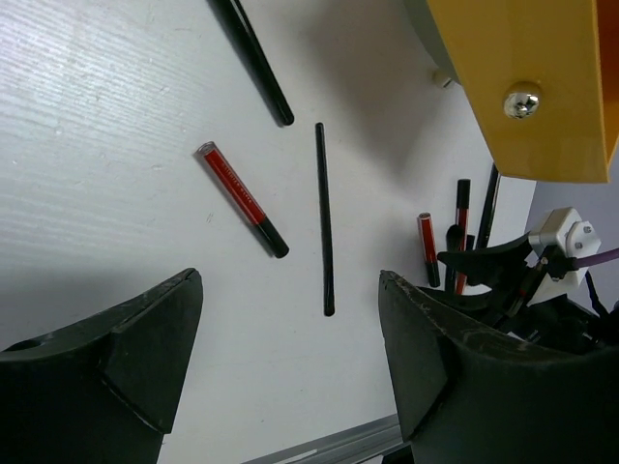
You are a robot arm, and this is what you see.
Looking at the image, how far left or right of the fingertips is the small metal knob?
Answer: Just about 144 mm right.
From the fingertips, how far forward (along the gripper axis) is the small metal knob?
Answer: 136 mm from the fingertips.
